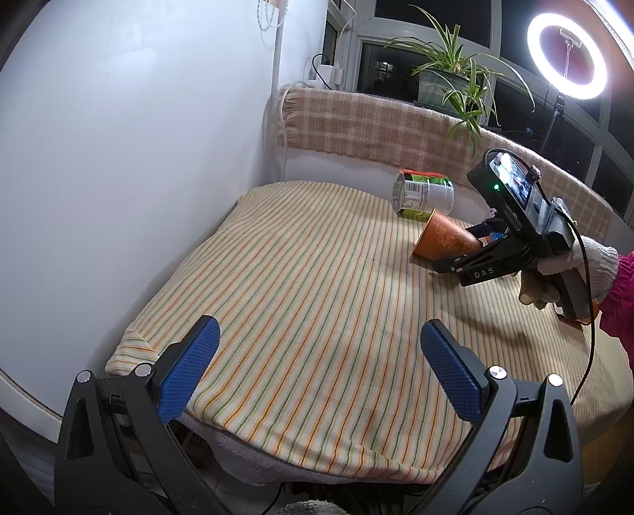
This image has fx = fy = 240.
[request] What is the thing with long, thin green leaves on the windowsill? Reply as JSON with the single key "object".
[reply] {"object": "potted plant"}
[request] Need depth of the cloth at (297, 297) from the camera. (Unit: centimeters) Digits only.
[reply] 24.4
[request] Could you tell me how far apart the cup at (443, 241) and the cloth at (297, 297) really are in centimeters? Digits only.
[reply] 19.1
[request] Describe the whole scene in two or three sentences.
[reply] A surface covered with a striped cloth sits in a corner beside a glossy white panel and dark windows, with a potted plant and a lit ring light near the glass. On the right, a person in a pink sleeve and pale glove holds a black gripper device with a phone-like screen next to an orange-brown cup and a container lying on its side. Two black gripper fingers with blue pads reach in from the bottom of the view.
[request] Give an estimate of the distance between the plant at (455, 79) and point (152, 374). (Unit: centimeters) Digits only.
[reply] 67.1
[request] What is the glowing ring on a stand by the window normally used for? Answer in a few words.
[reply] Lighting for photos or video
